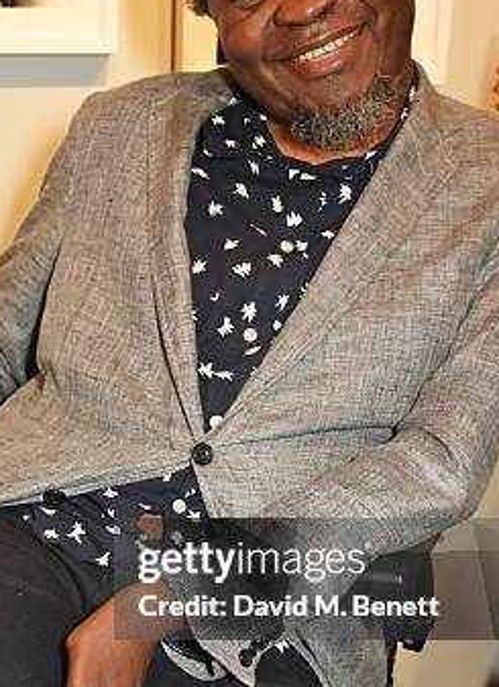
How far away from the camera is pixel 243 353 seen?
4.54 feet

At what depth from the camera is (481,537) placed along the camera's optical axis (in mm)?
1507

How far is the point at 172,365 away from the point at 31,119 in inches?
25.4

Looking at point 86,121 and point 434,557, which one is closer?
point 434,557

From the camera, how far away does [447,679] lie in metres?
2.40

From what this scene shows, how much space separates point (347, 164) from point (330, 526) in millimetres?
466

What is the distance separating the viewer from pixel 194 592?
1.21 metres

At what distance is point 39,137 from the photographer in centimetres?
185

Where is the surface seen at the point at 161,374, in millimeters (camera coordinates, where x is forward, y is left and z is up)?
(1371, 99, -34)

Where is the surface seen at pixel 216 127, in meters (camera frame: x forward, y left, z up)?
(1.54, 0.04, 0.27)

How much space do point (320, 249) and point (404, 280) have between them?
0.41 feet

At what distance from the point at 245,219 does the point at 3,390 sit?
1.27 feet

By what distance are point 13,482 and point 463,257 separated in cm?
55

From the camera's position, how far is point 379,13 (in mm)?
1429

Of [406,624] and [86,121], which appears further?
[86,121]

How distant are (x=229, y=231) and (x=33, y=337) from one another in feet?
1.01

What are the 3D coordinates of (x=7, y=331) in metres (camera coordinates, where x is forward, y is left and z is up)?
(1.54, 0.31, 0.02)

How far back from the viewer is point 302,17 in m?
1.39

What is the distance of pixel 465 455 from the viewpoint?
4.11ft

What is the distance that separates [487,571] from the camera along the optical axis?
4.74ft
